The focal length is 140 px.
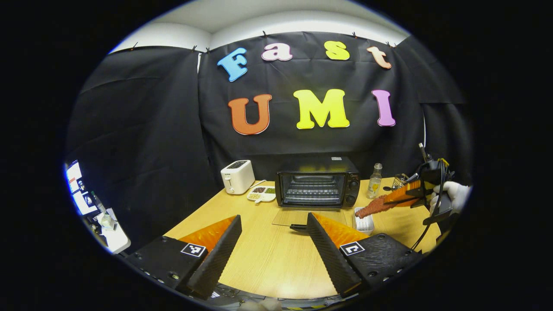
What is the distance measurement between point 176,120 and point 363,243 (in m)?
1.029

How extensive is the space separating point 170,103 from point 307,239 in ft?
3.636

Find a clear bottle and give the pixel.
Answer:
(374, 182)

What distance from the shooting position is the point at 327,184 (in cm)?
65.0

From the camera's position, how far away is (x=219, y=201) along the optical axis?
66.0 cm

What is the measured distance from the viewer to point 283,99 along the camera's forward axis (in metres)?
0.833

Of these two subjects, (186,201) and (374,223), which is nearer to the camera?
(374,223)

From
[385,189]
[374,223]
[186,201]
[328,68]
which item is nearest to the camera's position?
[374,223]

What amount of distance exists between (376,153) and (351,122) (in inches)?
11.69

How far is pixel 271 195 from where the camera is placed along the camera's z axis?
67.2cm

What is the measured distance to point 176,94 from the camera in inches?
26.10

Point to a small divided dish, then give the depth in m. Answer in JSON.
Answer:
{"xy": [262, 193], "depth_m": 0.697}

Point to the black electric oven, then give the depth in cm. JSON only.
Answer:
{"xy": [317, 188], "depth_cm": 63.0}

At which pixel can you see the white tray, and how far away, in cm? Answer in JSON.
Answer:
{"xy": [363, 222], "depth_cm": 38.0}

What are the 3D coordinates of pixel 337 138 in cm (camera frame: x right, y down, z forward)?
(39.7, -14.9, 80.3)

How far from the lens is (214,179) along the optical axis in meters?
1.022

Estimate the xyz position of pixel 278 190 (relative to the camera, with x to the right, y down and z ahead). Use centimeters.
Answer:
(1.5, 15.4, 57.0)

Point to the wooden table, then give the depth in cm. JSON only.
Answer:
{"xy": [268, 259], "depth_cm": 30.4}

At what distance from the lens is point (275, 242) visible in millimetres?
377

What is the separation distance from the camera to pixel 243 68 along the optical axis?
2.649 ft

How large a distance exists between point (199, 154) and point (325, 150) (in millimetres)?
869

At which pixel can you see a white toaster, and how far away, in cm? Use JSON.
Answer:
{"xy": [237, 176], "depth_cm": 70.4}

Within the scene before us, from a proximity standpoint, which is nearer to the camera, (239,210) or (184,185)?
(239,210)
